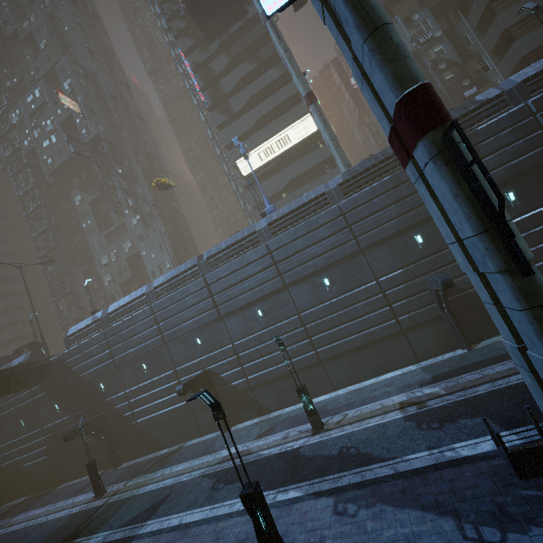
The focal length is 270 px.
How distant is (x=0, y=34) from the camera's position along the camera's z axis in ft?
172

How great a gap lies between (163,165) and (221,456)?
5416cm

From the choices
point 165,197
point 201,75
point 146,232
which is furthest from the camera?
point 165,197

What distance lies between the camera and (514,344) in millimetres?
6867

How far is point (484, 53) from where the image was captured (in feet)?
89.6

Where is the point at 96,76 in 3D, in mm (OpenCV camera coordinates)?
(-29079, -32318, 45062)

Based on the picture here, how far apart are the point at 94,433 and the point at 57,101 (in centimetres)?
5172

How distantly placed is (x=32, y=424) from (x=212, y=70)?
4651 centimetres

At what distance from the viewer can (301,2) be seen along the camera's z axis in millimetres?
27641

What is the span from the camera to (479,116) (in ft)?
56.0

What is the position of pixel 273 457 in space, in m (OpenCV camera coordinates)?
(0.11, 9.79, 14.27)

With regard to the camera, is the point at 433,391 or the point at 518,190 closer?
the point at 433,391

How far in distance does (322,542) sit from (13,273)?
72208 millimetres

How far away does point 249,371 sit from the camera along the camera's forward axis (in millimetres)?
21172

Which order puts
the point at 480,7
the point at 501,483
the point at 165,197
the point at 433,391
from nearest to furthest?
the point at 501,483 < the point at 433,391 < the point at 480,7 < the point at 165,197

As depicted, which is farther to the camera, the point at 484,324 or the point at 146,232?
the point at 146,232

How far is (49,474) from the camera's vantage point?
28.0 m

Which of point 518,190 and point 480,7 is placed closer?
point 518,190

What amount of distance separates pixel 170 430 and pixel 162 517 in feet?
35.6

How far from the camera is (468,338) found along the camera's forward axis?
55.7 feet

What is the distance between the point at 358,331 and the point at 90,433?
24579 mm

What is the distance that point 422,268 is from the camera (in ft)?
57.8

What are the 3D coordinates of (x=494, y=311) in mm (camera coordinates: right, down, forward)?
(5832, 1055, 7109)
